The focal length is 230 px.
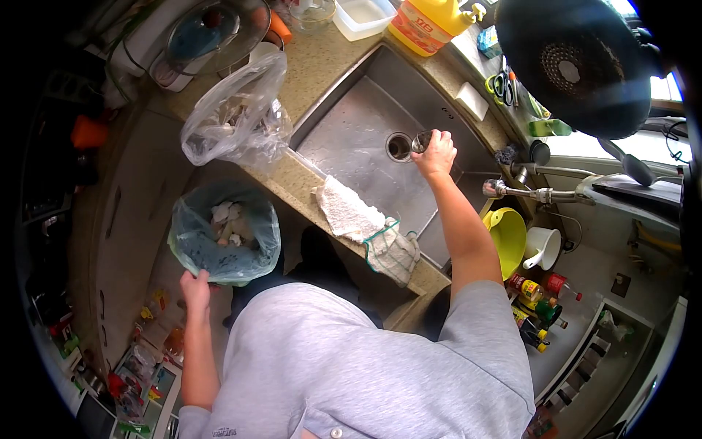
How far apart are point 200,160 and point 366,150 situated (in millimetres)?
531

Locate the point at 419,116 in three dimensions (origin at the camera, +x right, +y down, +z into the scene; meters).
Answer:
(0.294, -0.461, 0.938)

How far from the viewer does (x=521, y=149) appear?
0.582 meters

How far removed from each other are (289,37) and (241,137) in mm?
263

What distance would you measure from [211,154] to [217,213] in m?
0.319

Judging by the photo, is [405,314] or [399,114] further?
[399,114]

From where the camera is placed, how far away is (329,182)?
487 millimetres

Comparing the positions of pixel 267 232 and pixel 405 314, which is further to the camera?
pixel 405 314

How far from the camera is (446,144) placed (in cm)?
51.1

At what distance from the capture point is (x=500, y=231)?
0.634 m

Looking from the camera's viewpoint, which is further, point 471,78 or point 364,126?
point 364,126

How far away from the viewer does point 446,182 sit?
1.557 ft

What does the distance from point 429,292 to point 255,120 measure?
2.035 feet

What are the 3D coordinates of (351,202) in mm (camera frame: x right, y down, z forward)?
(-9, -31, 512)

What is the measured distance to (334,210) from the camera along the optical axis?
19.70 inches

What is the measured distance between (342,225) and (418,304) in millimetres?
332

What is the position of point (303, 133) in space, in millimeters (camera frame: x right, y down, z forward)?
(-161, -255, 646)

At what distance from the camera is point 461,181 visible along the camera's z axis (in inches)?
48.49

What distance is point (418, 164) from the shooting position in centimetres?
54.0

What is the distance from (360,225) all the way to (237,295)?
35.7 cm

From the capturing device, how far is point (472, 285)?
293 millimetres
